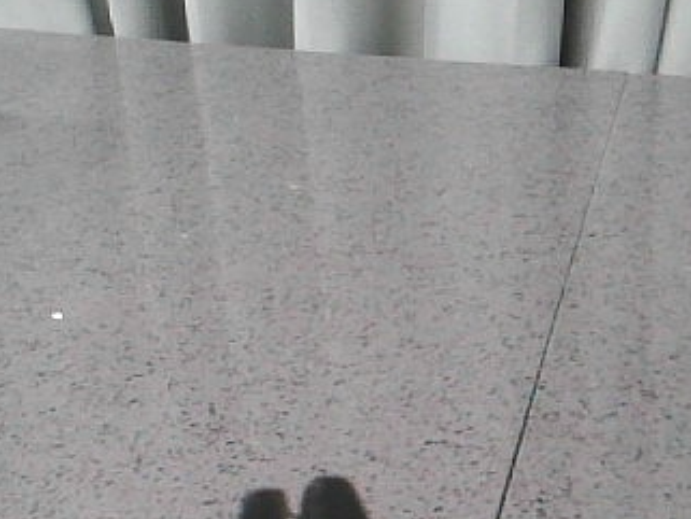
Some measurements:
[INFO] nearer the camera, the spot at <306, 44> or the spot at <160, 151>: spot at <160, 151>
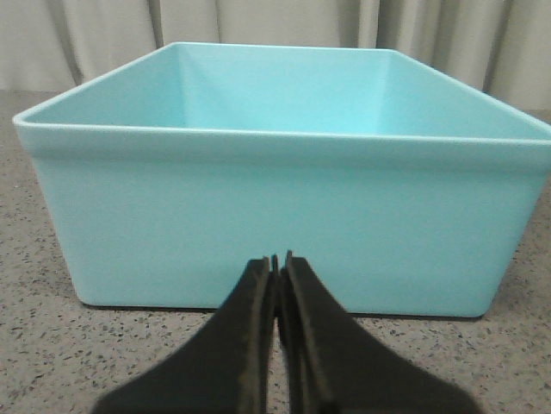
[INFO] nearer the camera, the spot at <370, 360> or the spot at <514, 366>: spot at <370, 360>
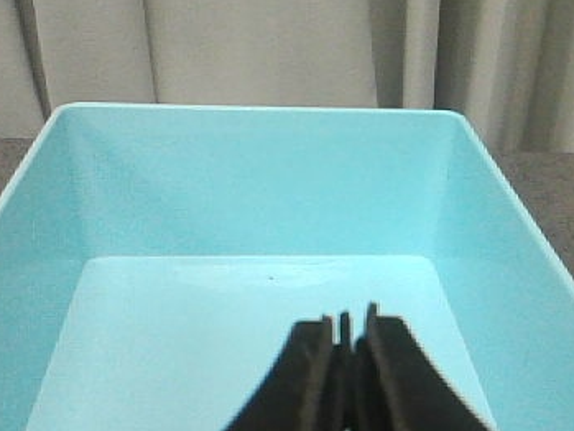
[INFO] nearer the camera, the spot at <22, 347> or the spot at <185, 53>: spot at <22, 347>
